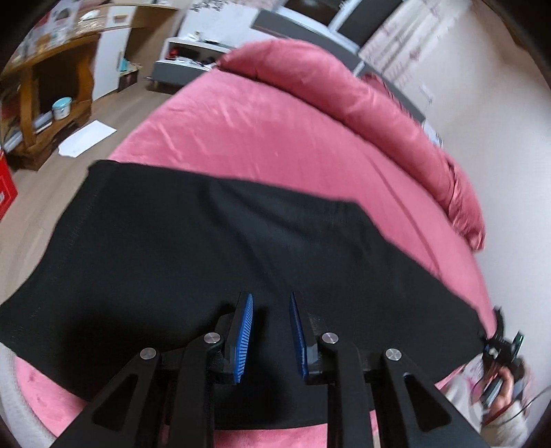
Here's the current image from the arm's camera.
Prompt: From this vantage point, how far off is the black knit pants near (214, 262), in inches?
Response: The depth is 6.0 in.

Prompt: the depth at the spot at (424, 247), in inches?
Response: 16.0 in or so.

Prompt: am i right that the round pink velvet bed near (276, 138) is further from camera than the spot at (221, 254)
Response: yes

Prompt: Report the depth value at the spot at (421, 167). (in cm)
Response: Roughly 69.2 cm from the viewpoint.

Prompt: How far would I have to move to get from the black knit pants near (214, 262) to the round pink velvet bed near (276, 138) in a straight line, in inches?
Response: Estimated: 11.1 in.

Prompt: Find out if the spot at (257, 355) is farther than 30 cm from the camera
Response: no

